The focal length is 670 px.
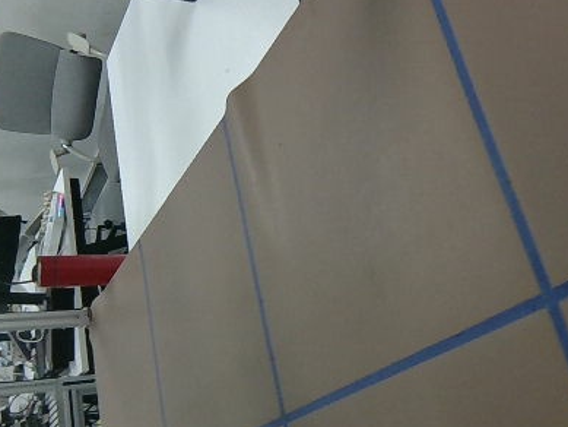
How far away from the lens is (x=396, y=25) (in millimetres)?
582

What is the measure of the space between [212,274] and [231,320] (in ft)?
0.283

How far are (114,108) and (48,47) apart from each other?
140.8cm

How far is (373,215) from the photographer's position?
1.993 feet

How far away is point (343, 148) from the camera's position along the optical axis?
650mm

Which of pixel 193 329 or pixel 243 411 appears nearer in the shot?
pixel 243 411

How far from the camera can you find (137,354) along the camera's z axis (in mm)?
1216

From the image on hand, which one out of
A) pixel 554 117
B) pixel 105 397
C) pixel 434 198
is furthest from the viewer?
pixel 105 397

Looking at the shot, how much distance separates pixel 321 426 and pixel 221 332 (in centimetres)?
25.8

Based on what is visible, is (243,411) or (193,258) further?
(193,258)

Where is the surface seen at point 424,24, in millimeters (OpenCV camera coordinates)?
(115, -155, 549)

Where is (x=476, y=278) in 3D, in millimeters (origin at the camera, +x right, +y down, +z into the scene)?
(143, 48, 492)

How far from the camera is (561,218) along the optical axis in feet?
1.402

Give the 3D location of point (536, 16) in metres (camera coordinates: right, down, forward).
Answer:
(0.171, -0.133, 0.447)

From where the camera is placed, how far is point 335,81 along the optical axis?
66.7 cm

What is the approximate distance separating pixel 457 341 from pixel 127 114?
1291mm

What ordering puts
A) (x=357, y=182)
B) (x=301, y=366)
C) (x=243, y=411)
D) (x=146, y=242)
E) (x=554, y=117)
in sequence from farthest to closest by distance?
(x=146, y=242), (x=243, y=411), (x=301, y=366), (x=357, y=182), (x=554, y=117)

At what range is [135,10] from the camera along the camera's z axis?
1611 millimetres

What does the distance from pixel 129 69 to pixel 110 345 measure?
0.663 metres

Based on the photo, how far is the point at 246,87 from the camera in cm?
84.2

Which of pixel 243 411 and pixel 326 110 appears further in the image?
pixel 243 411

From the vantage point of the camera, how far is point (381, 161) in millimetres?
598

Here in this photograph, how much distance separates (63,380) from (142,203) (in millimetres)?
766
